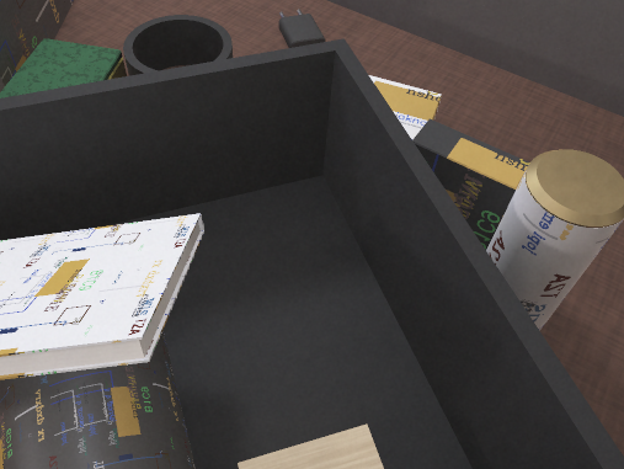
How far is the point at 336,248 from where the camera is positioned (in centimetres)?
42.4

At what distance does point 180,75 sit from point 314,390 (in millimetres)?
209

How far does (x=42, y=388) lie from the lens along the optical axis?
262 mm

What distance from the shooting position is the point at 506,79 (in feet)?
1.851

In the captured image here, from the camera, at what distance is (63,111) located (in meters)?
0.339

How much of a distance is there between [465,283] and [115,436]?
177 millimetres

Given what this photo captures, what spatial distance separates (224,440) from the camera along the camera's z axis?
13.22 inches

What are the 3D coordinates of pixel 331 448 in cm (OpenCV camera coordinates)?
(1.0, 10.7, 29.0)

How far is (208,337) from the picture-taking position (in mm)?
375

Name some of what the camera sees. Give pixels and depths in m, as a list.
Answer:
- charger [299,30]: 0.569 m
- book [3,309]: 0.249 m

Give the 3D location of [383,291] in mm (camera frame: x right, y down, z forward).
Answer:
(49, 39, 401)

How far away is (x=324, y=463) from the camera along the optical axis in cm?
28.6

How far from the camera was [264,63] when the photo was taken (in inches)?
14.32

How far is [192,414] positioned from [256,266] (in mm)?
112
